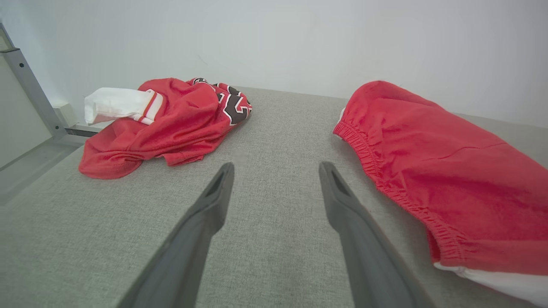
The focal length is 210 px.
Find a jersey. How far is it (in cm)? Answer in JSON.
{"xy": [180, 115], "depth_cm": 23.0}
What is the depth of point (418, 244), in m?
0.181
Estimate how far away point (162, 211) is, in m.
0.196
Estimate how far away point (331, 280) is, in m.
0.161
